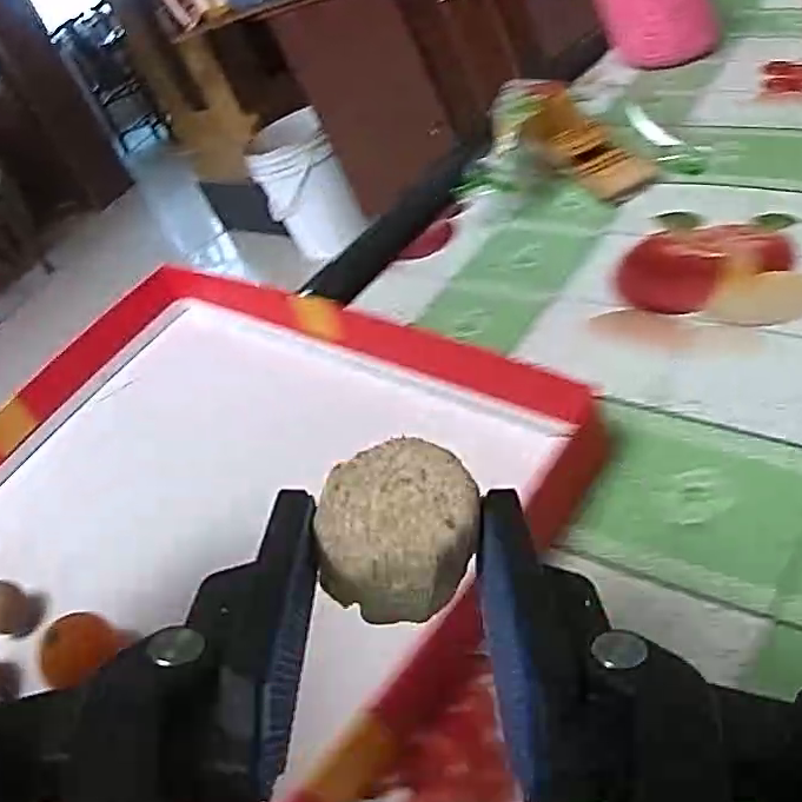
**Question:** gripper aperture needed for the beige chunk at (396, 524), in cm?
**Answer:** 2.5

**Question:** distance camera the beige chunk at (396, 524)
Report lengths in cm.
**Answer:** 10.9

